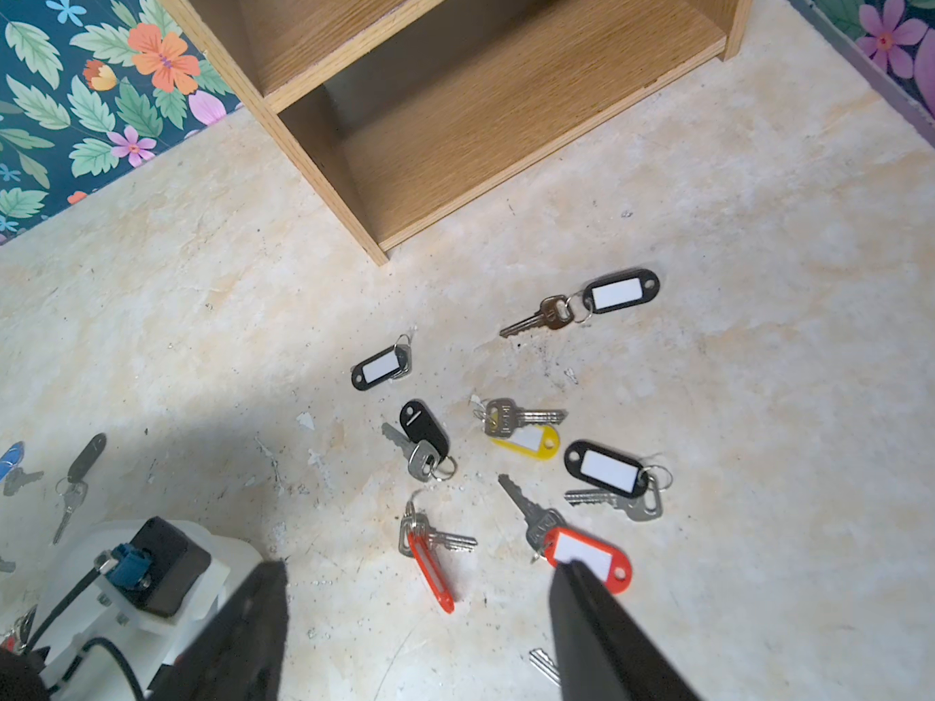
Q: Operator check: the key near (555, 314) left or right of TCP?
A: Easy: right.
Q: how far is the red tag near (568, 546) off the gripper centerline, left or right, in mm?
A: 95 millimetres right, approximately.
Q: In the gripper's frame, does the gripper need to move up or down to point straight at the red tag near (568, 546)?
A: Shift down.
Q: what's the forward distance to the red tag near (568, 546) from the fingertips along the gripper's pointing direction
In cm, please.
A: 13 centimetres along the approach axis.
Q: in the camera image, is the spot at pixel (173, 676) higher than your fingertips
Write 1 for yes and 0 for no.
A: 0.
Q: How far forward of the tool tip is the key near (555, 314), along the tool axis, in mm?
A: Around 233 millimetres to go.
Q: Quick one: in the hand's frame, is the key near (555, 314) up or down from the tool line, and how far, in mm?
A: Move 50 millimetres down.
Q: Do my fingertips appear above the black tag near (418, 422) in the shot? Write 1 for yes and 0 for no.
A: 0.
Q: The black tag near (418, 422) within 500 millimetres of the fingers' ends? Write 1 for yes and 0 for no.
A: 1
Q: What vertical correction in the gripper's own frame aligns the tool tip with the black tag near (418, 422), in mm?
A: The gripper should go 119 millimetres down.
